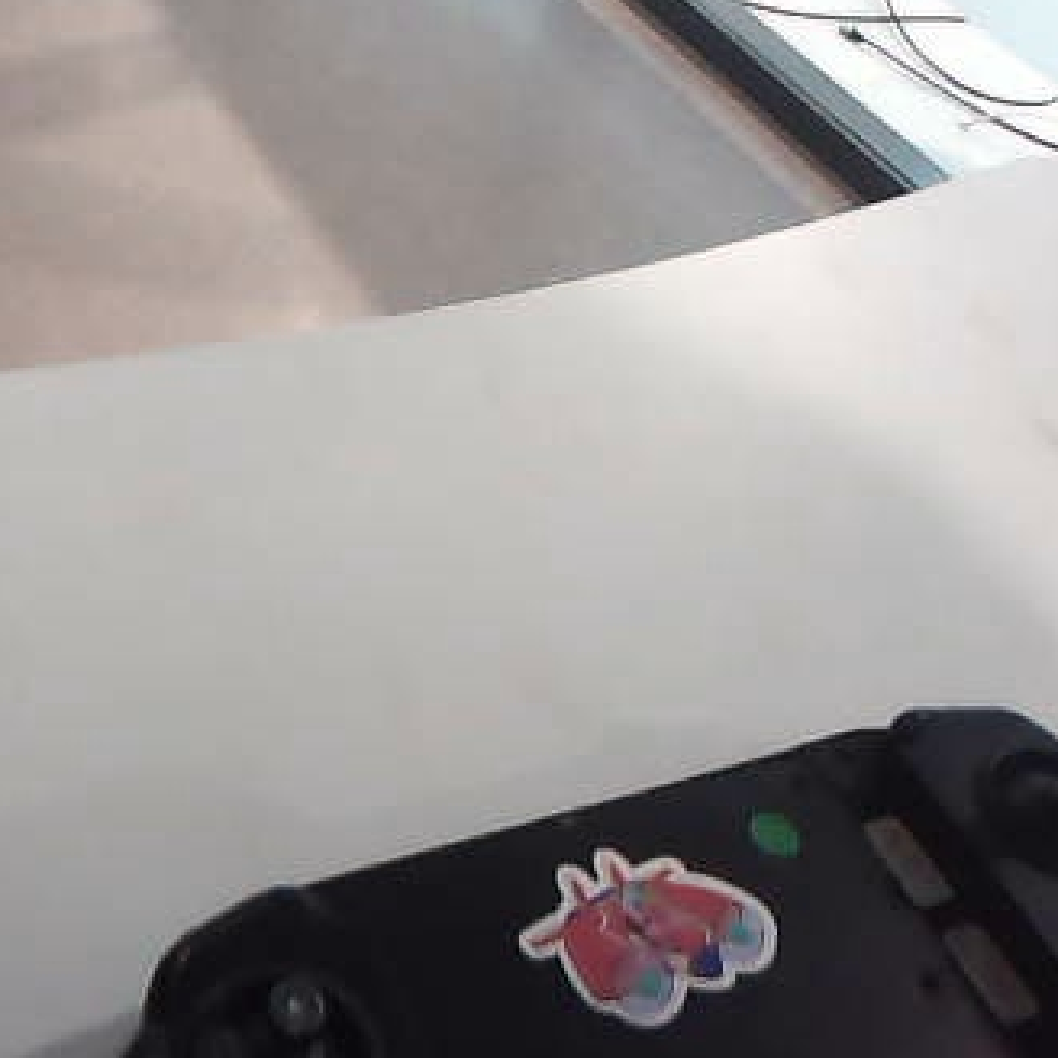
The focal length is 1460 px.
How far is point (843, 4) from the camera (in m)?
2.210
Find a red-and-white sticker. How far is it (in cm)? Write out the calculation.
Location: (649, 933)
Endpoints: (563, 902), (736, 979)
Size in pixels = sqrt((736 - 563)^2 + (979 - 902)^2) = 189 px
Physical size ≈ 3.4 cm
Depth = focal length * physical size / size in pixels = 1460 * 3.4 / 189 = 26.3 cm
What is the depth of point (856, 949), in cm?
28.3
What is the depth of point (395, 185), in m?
1.732
